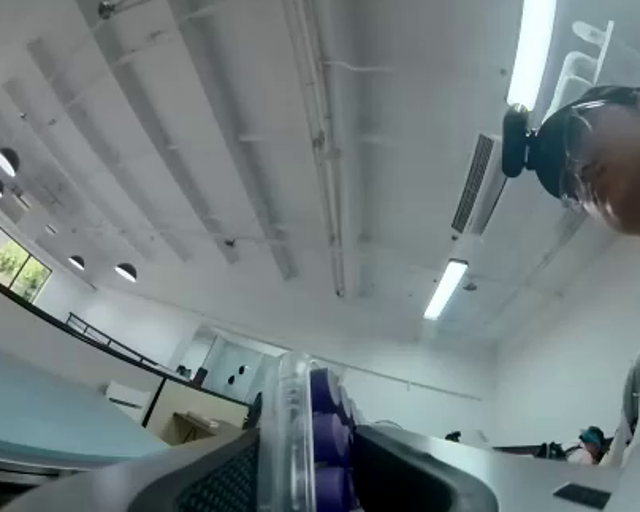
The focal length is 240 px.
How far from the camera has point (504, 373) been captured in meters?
2.866

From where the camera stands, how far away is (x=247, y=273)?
16.907ft

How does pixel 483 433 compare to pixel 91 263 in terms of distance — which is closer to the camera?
pixel 483 433

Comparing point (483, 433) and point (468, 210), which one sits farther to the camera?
point (483, 433)

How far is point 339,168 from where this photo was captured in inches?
97.16

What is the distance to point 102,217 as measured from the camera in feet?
15.224

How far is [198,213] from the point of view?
414.1 centimetres

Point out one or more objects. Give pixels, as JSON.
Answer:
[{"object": "calculator", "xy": [306, 482]}]

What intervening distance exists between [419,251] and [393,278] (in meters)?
0.735

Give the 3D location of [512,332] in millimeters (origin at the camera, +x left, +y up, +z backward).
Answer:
(-3045, -1035, -3077)

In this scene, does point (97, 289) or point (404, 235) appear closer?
point (404, 235)

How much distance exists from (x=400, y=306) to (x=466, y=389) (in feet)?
5.883

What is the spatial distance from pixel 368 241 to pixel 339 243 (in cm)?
40.5

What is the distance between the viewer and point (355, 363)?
3.612 metres

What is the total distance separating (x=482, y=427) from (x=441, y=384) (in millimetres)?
944

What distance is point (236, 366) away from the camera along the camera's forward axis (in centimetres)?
546.0

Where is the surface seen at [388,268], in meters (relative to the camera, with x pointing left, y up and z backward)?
(-1.041, -0.172, -3.584)

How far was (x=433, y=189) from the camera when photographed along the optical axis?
8.059 feet
